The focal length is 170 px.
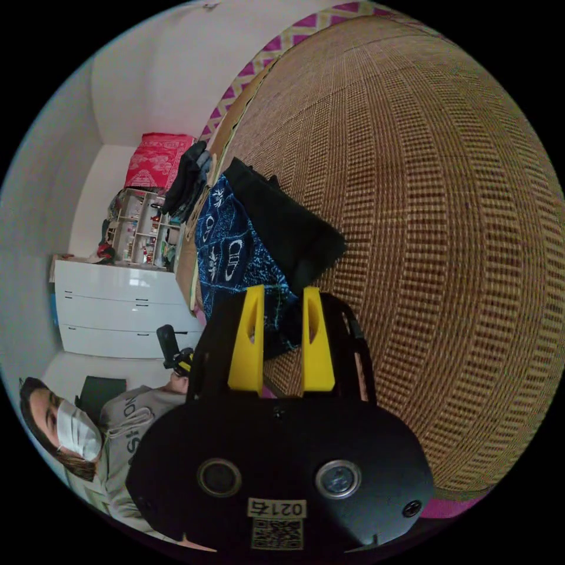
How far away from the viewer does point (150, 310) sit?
88.67 inches

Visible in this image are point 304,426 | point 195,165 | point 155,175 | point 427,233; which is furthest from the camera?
point 155,175

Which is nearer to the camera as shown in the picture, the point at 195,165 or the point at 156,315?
the point at 195,165

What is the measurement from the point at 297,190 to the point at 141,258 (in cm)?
351.5

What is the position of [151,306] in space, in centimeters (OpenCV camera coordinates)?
(-222.1, 31.4, 225.4)

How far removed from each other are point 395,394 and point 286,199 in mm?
288

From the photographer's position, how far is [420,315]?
4.61 inches

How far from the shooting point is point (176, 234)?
266.2 centimetres

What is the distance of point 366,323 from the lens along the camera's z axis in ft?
0.51

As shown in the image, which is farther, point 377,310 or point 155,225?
point 155,225

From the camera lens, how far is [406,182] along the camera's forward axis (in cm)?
12.5

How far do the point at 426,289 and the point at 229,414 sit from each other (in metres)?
0.16

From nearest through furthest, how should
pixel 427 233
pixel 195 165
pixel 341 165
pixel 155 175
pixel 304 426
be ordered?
pixel 304 426 → pixel 427 233 → pixel 341 165 → pixel 195 165 → pixel 155 175

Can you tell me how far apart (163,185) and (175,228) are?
2.754 feet

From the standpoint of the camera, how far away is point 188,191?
65.6 cm

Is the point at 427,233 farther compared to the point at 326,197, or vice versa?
the point at 326,197

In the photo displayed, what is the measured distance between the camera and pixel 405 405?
0.11 metres

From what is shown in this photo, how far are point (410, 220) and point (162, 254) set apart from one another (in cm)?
354.0

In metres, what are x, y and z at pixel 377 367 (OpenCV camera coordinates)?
(0.093, 0.080, 0.141)

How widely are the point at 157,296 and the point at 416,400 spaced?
124.19 inches

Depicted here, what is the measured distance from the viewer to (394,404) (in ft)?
0.39

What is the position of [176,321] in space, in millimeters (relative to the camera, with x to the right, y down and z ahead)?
(-1923, 607, 2578)

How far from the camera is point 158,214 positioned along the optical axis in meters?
2.39
